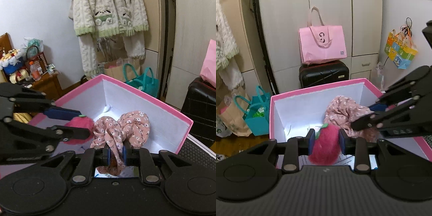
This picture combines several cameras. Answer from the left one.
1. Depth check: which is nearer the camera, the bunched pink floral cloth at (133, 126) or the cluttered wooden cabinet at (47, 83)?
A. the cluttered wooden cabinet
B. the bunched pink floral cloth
B
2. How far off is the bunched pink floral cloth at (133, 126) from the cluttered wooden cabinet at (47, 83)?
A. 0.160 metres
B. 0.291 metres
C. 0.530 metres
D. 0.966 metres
D
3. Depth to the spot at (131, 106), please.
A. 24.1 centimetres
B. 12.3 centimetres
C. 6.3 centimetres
A
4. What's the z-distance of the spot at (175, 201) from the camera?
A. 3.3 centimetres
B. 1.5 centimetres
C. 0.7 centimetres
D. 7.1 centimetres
A
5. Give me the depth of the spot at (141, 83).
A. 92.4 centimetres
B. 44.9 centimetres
A
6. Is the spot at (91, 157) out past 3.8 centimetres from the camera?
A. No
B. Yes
B
